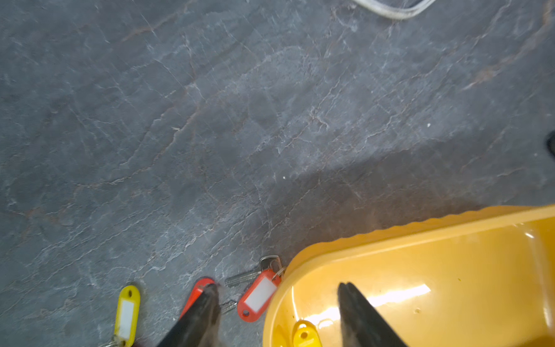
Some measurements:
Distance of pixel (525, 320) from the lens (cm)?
17.7 cm
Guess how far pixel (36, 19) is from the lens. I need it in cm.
19.9 cm
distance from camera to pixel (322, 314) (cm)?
18.4 cm
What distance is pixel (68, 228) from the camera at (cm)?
19.4 cm
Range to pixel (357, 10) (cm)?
19.3 cm
